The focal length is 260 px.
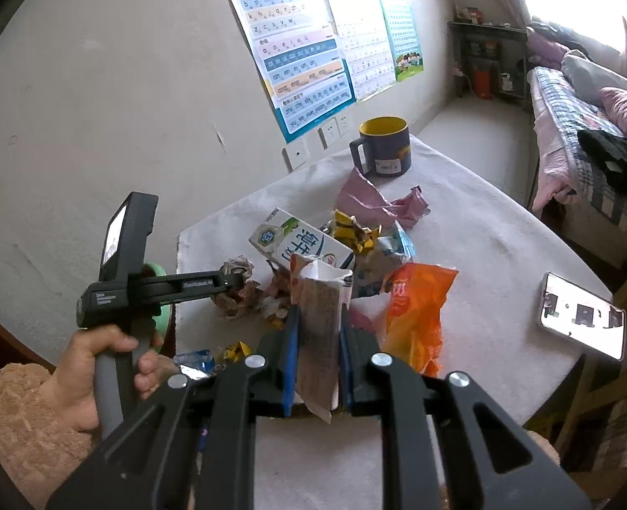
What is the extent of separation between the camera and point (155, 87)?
40.7 cm

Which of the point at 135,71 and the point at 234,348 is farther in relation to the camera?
the point at 135,71

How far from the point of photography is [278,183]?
1.611 feet

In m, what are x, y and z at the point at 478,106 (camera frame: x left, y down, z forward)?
(-1.333, -1.187, 1.480)

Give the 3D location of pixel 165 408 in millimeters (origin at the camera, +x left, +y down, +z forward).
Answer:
(41, 43, 53)

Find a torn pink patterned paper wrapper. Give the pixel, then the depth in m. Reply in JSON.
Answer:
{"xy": [320, 294], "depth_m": 0.107}

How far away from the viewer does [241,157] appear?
66.6 centimetres

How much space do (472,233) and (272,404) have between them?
1.062ft

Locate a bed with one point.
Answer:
[589,112]

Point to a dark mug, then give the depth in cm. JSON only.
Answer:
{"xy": [386, 153], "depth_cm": 37.6}

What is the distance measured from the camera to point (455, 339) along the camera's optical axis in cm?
21.7

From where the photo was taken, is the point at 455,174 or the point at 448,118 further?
the point at 448,118

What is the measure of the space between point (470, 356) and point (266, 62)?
0.81m

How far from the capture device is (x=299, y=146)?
0.80 meters

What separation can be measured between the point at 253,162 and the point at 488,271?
659 mm

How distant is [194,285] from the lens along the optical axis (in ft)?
0.62

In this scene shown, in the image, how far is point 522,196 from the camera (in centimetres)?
83.9

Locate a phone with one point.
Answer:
[581,315]

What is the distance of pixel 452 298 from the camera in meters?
0.24

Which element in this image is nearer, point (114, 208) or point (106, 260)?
point (106, 260)

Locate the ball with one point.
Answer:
[237, 269]

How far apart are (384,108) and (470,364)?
1177mm
